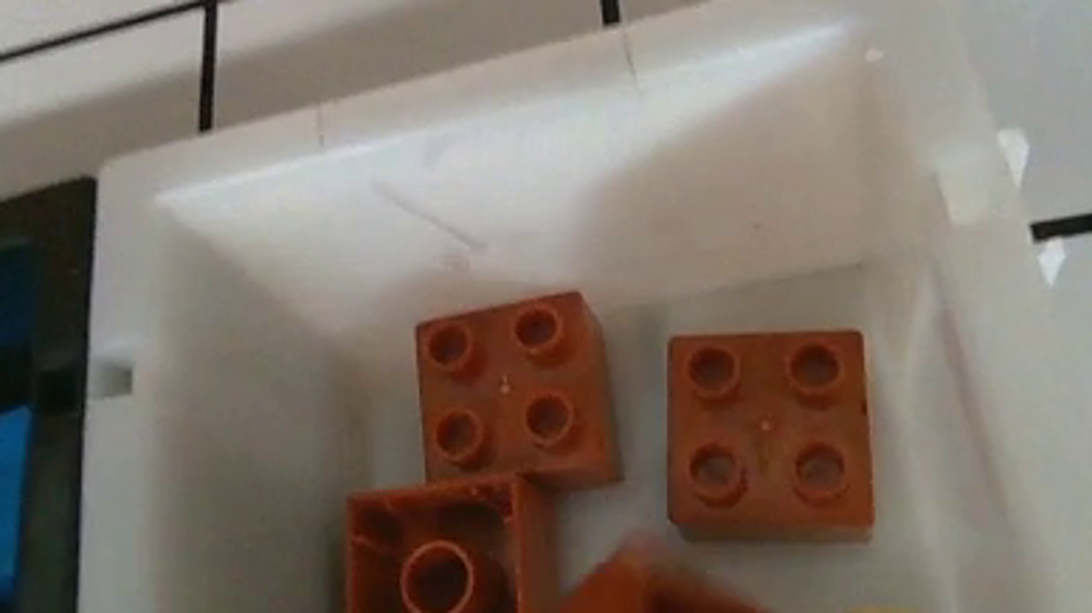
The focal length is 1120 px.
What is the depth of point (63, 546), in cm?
14.5
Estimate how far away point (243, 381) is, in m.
0.171
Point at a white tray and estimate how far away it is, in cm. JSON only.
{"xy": [766, 158], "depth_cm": 15.8}
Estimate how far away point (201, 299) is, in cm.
16.4
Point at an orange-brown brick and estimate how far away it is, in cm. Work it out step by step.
Location: (766, 406)
Edge pixels: (668, 435), (868, 435)
Apparent size = 868 - 668 = 200 px
Physical size ≈ 3.1 cm
Distance from the camera = focal length * physical size / apparent size = 1120 * 3.1 / 200 = 17.4 cm
